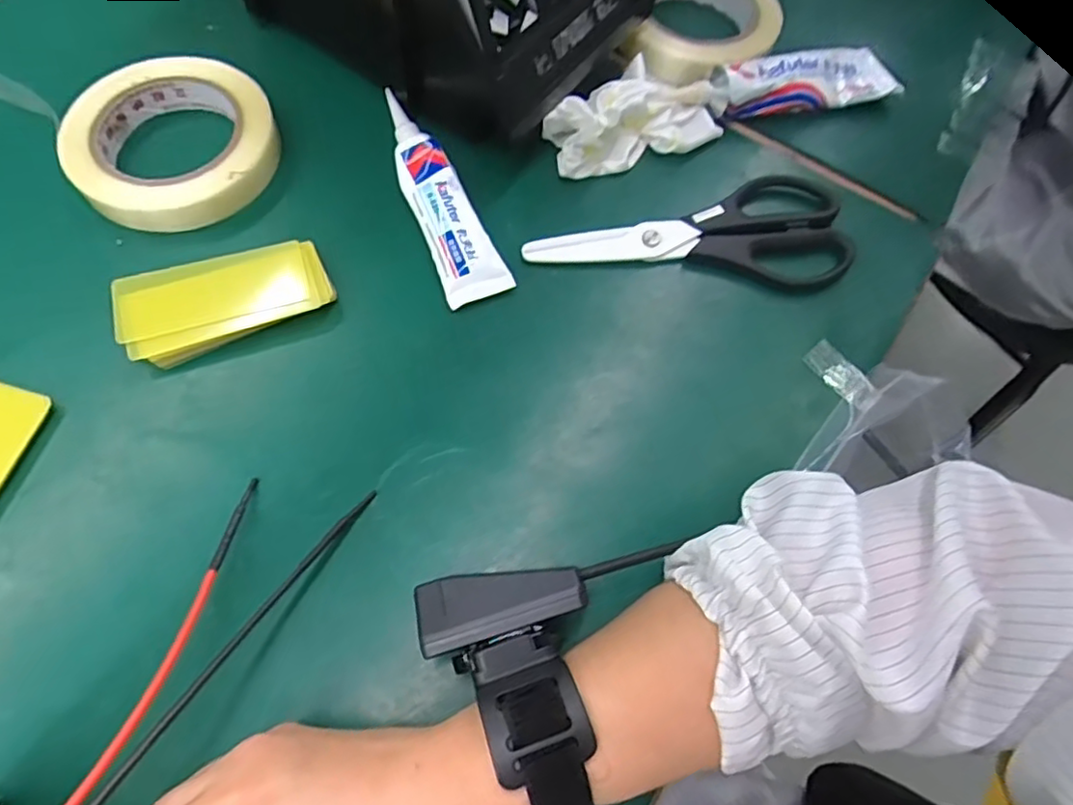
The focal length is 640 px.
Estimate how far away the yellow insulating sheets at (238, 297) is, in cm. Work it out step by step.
Edge pixels: (114, 330), (331, 282)
Actual size ≈ 12.0 cm
Size in pixels = √((331 − 114)² + (330 − 282)²) = 222 px
Depth = focal length × actual size ÷ size in pixels = 640 × 12.0 ÷ 222 = 34.6 cm
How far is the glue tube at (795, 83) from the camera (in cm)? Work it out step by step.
Edge pixels: (709, 105), (902, 84)
Actual size ≈ 12.5 cm
Size in pixels = √((902 − 709)² + (105 − 84)²) = 194 px
Depth = focal length × actual size ÷ size in pixels = 640 × 12.5 ÷ 194 = 41.2 cm
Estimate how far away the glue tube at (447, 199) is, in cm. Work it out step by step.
Edge pixels: (385, 89), (489, 298)
Actual size ≈ 13.5 cm
Size in pixels = √((489 − 385)² + (298 − 89)²) = 233 px
Depth = focal length × actual size ÷ size in pixels = 640 × 13.5 ÷ 233 = 37.1 cm
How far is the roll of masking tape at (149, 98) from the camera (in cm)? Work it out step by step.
Edge pixels: (56, 144), (280, 144)
Actual size ≈ 13.3 cm
Size in pixels = 280 − 56 = 224 px
Depth = focal length × actual size ÷ size in pixels = 640 × 13.3 ÷ 224 = 38.0 cm
